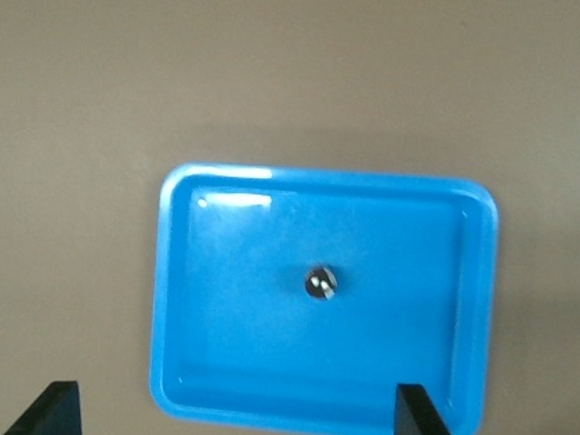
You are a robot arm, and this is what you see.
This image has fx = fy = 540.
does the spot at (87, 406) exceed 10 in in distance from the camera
Yes.
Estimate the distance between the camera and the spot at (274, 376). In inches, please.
22.5
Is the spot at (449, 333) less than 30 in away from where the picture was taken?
Yes.
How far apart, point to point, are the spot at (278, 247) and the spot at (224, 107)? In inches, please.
6.3
